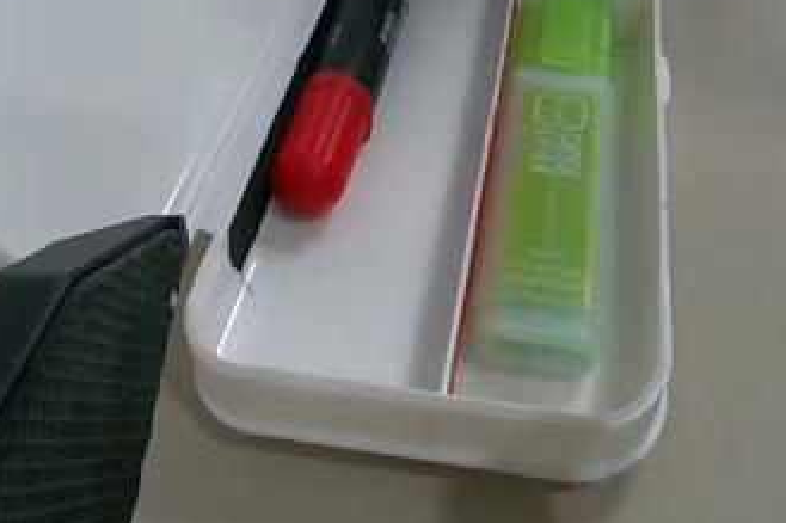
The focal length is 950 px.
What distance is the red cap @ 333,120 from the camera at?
208 millimetres
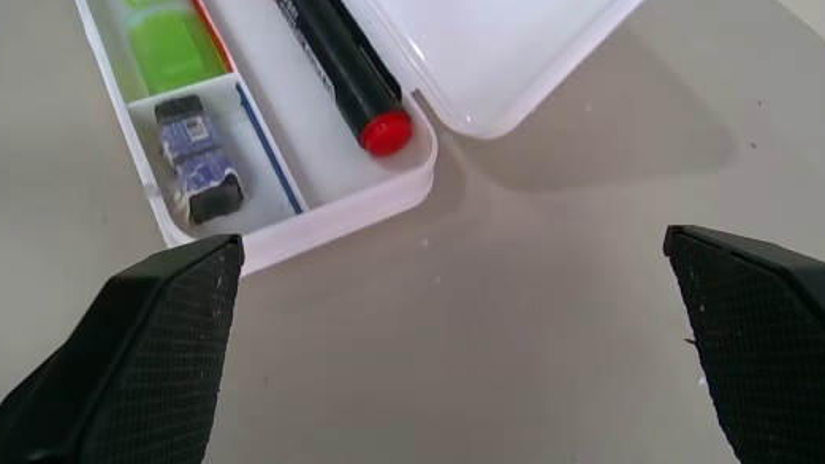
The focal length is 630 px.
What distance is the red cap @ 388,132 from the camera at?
203 millimetres
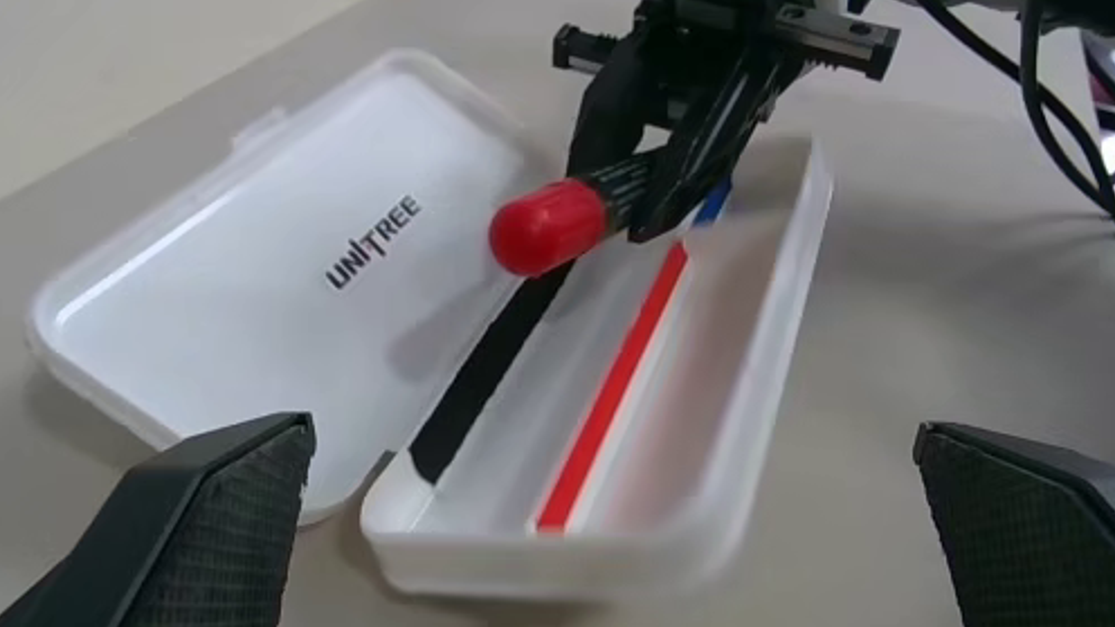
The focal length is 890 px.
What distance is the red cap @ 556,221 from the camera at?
201 millimetres
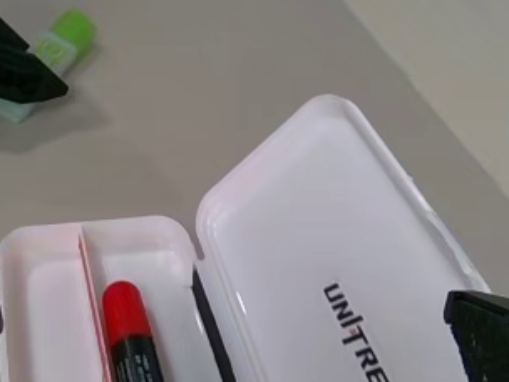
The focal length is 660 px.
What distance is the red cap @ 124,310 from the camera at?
271 millimetres
